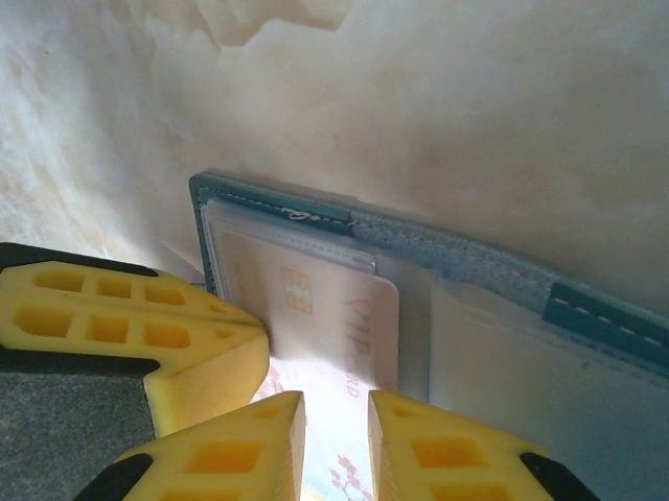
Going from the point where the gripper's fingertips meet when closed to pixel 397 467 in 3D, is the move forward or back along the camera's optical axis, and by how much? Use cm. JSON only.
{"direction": "back", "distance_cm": 3.3}

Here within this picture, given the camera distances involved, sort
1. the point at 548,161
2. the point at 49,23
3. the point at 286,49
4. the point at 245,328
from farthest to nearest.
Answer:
the point at 49,23
the point at 245,328
the point at 286,49
the point at 548,161

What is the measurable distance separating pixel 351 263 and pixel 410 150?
0.085 feet

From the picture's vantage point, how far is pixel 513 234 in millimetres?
71

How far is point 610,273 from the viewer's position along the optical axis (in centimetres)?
6.4

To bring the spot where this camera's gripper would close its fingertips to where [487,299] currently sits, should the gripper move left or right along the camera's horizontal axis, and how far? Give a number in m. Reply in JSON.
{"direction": "right", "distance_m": 0.027}

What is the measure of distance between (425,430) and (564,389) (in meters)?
0.025

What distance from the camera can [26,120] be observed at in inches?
7.45

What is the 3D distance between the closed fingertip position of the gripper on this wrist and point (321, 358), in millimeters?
15

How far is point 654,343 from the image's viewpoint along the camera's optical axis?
0.062 m

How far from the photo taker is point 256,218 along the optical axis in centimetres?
10.3

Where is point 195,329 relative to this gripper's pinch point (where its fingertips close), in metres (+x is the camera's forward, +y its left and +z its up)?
(0.006, 0.034, 0.017)

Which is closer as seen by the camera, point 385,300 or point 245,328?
point 385,300

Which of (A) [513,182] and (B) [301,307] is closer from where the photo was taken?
(A) [513,182]

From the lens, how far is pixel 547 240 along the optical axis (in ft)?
0.224

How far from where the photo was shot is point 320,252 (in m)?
0.092

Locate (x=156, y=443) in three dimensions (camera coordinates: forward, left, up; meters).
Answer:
(0.067, 0.029, -0.031)

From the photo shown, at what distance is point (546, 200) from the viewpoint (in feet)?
0.216

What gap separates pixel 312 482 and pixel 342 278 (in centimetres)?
8.3

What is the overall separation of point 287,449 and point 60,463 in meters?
0.045

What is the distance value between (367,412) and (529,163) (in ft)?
0.204

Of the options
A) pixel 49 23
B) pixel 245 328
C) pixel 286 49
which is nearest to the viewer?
pixel 286 49

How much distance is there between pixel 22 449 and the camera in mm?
72

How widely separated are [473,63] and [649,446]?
69mm

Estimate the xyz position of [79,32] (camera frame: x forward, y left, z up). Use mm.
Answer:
(130, 81, 71)

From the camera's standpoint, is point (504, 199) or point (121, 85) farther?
point (121, 85)

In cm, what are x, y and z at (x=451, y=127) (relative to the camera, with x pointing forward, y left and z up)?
(7.0, -2.0, 2.2)
